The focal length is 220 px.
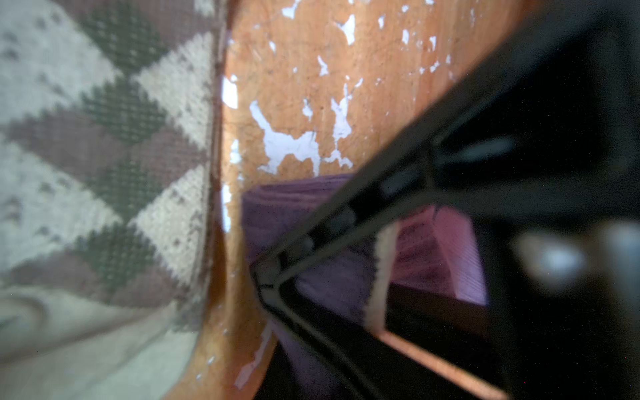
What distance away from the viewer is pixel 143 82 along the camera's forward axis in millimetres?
52

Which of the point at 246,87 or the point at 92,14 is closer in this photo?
the point at 92,14

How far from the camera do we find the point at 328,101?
89 millimetres

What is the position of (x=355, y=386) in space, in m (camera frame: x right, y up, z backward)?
(0.009, -0.039, -0.048)

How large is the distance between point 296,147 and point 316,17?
44 millimetres

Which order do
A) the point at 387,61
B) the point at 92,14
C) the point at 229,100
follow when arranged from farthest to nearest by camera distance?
the point at 387,61 > the point at 229,100 > the point at 92,14

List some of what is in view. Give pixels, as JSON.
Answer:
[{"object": "purple sock", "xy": [277, 214]}]

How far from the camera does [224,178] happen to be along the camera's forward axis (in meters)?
0.073

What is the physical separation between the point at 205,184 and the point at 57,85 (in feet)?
0.108

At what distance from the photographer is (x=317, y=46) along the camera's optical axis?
8.3 centimetres

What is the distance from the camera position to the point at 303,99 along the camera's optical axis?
3.28 inches

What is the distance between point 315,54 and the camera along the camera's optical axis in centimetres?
8.3

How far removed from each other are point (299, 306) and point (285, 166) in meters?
0.045

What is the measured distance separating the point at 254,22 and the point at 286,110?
0.085 ft

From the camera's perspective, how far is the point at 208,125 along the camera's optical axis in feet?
0.200

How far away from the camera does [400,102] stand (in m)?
0.112

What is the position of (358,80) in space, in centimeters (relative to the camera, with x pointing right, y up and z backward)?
(1.9, 4.5, -9.6)
